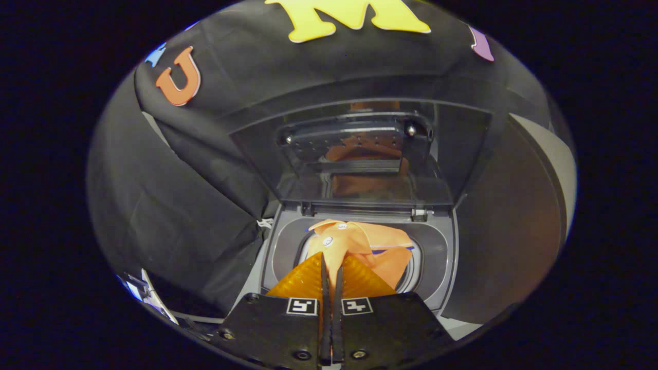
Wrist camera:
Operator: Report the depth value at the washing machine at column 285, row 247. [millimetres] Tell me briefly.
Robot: 315 millimeters.
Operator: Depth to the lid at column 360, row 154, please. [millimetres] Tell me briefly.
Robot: The camera is 207 millimeters from the lid at column 360, row 154.
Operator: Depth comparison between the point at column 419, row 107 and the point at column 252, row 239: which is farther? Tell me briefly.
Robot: The point at column 252, row 239 is further.
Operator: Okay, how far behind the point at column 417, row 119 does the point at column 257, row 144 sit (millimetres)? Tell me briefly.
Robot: By about 73 millimeters.
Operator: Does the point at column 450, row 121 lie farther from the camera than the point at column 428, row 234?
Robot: no
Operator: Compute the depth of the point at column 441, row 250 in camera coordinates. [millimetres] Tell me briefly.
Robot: 217 millimeters, roughly.
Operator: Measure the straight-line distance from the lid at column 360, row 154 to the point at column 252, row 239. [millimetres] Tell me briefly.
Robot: Around 1230 millimeters, point to point.
